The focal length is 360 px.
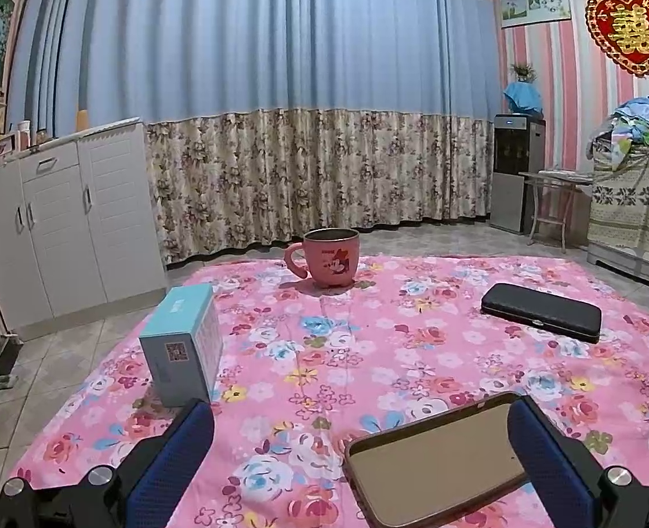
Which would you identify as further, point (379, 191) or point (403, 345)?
point (379, 191)

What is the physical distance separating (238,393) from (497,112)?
11.266 feet

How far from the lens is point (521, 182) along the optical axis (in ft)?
8.55

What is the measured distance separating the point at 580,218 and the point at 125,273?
10.004 feet

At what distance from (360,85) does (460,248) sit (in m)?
1.40

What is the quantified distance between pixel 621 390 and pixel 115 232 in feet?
5.98

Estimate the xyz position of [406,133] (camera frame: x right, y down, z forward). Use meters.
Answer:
(0.634, -1.058, 2.690)

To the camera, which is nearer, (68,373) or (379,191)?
(68,373)

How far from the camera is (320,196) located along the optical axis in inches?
102.05

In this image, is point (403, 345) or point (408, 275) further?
point (408, 275)

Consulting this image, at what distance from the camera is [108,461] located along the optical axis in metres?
0.20

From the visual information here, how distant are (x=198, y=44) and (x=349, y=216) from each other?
1.68 meters

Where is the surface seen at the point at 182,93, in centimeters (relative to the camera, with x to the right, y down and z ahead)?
(-91.6, -110.2, 198.5)

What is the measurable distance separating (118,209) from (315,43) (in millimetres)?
1733

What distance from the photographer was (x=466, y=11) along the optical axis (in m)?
2.50

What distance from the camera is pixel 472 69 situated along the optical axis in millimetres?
2680

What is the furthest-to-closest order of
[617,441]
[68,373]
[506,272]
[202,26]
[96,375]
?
[202,26]
[68,373]
[506,272]
[96,375]
[617,441]

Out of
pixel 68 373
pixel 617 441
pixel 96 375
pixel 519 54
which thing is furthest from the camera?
pixel 519 54

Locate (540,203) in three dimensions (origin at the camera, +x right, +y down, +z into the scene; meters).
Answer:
(1.754, -0.538, 2.541)

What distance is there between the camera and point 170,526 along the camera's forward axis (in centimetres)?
15.7

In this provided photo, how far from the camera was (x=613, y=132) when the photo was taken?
1.63m

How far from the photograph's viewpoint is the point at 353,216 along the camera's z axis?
9.001 ft

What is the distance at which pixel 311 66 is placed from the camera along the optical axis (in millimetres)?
2277
